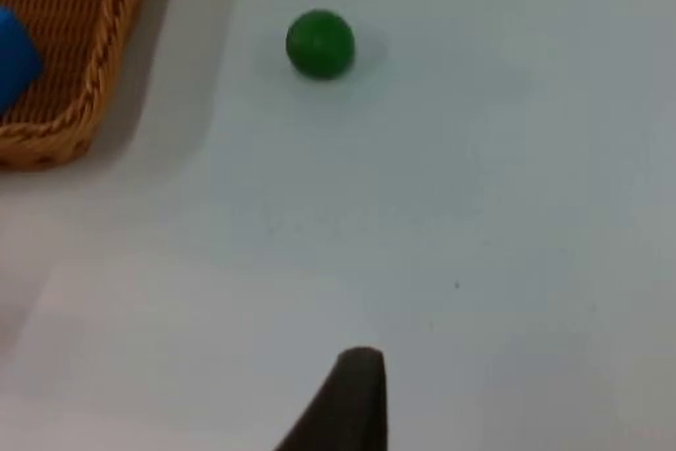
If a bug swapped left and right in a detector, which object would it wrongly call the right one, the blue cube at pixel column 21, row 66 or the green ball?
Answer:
the blue cube
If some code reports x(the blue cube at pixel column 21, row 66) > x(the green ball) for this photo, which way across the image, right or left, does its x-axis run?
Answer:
left
